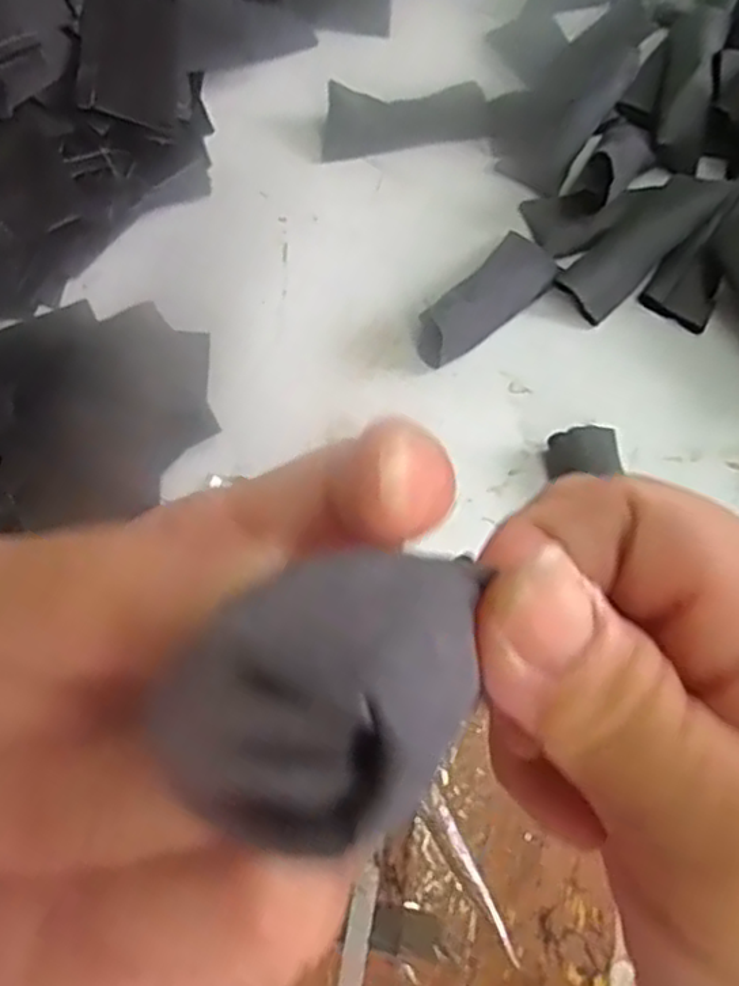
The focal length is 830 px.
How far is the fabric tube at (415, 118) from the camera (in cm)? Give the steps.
Endpoints: (323, 124), (489, 124)
Actual size ≈ 10.3 cm
Size in pixels = 489 - 323 = 166 px
Distance from the camera = focal length · actual size / size in pixels = 830 · 10.3 / 166 = 51.5 cm
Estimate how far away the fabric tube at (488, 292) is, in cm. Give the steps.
Endpoints: (421, 359), (541, 247)
Actual size ≈ 9.1 cm
Size in pixels = √((541 - 421)² + (359 - 247)²) = 164 px
Distance from the camera = focal length · actual size / size in pixels = 830 · 9.1 / 164 = 46.1 cm
